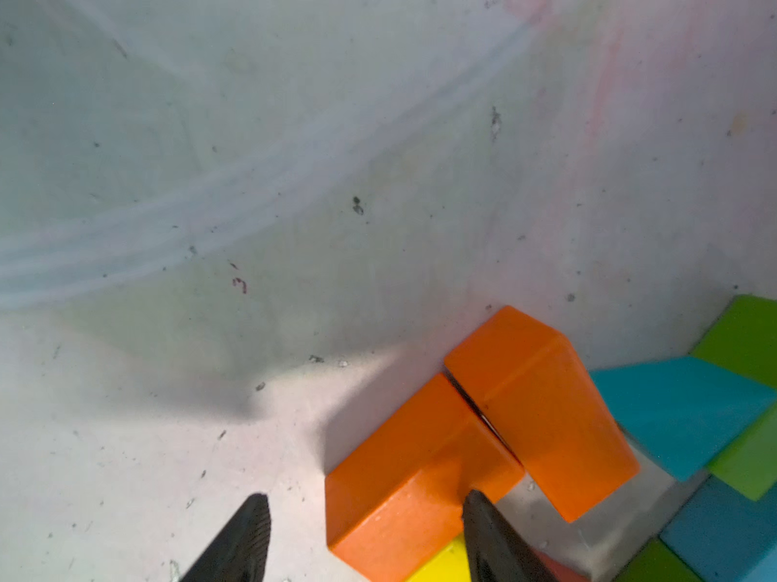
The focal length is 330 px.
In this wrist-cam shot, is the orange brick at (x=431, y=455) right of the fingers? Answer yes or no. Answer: yes
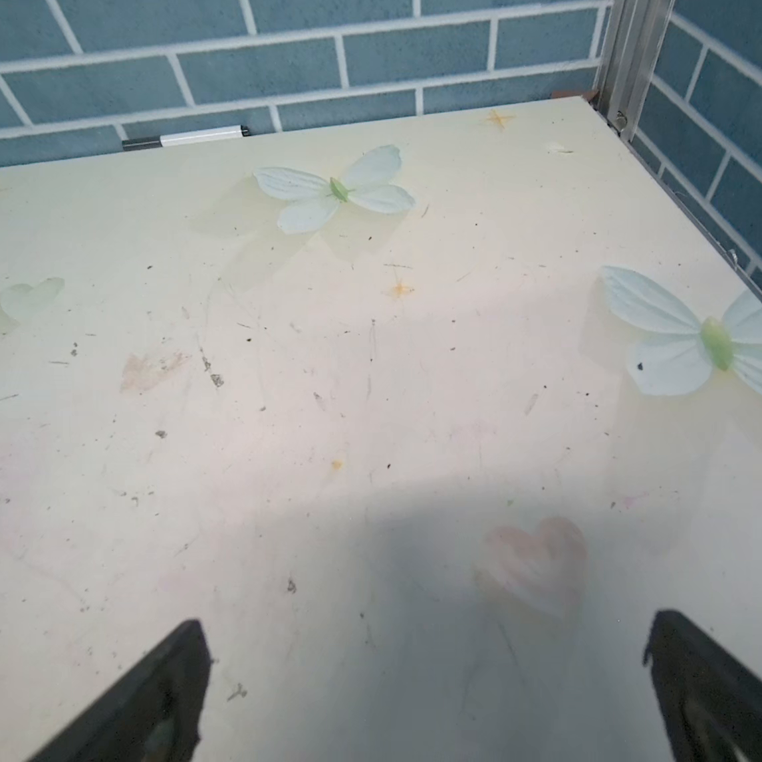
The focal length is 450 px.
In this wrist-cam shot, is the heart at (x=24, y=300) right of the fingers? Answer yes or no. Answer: no
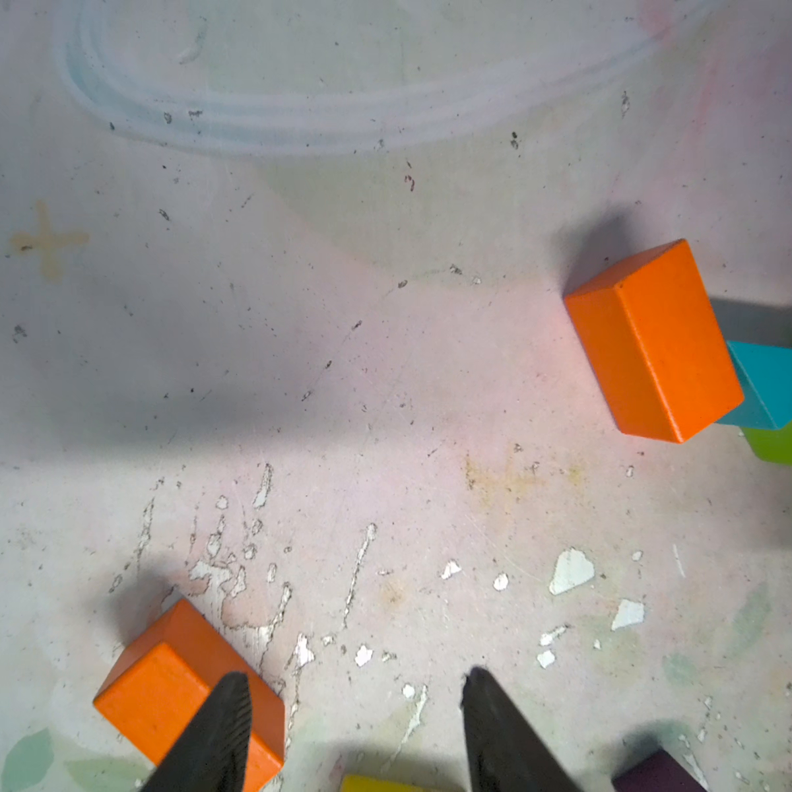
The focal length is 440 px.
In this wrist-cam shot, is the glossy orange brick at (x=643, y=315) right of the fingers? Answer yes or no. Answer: yes
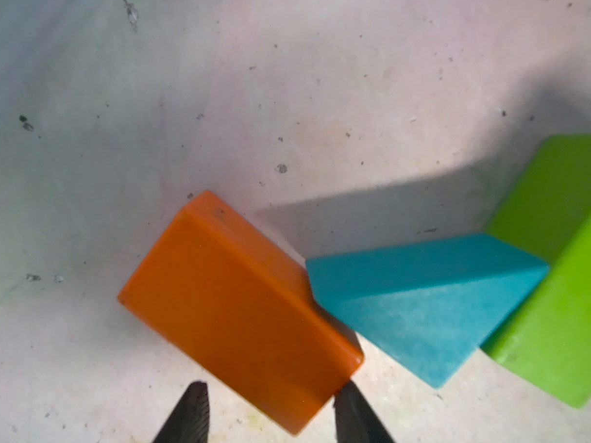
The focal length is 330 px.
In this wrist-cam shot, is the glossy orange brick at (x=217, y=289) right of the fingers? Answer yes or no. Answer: no
